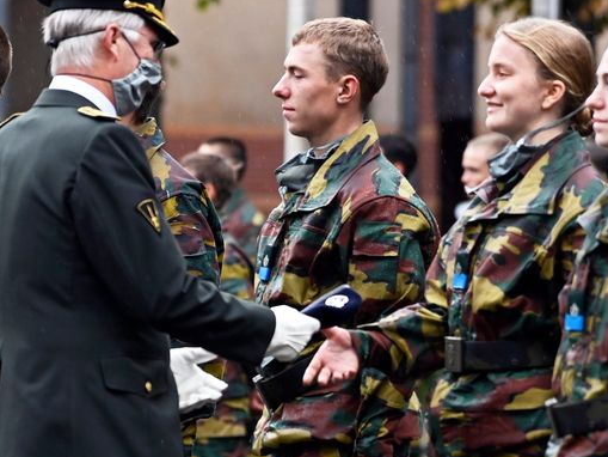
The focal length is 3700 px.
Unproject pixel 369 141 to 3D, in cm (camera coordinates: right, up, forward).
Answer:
(24, 32, 1362)

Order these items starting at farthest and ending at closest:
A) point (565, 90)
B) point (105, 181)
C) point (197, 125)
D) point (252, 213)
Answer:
point (197, 125) > point (252, 213) > point (565, 90) > point (105, 181)

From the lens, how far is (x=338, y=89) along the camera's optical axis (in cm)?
1376

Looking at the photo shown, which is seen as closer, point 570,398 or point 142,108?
point 570,398

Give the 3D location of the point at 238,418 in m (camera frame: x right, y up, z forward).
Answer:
(-0.38, -1.09, 21.32)

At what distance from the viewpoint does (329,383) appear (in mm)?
12453

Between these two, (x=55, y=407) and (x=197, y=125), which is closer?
(x=55, y=407)

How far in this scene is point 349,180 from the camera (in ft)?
43.6

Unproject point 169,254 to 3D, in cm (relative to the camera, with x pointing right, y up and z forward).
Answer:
(-38, -7, 1032)

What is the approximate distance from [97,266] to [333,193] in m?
3.16

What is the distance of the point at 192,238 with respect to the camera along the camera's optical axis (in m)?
13.7

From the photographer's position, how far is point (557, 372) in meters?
10.7

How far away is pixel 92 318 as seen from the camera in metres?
10.2

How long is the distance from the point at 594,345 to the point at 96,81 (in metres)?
1.69

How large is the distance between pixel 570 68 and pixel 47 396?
3.03 m

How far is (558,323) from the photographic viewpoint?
11810 millimetres

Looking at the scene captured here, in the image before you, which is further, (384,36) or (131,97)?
(384,36)

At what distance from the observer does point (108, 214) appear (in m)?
10.1

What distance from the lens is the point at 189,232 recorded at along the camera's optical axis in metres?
13.7

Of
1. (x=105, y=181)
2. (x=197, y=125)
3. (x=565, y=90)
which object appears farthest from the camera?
(x=197, y=125)

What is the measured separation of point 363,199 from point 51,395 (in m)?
3.08

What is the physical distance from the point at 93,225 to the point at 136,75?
0.97 m

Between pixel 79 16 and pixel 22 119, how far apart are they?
15.6 inches
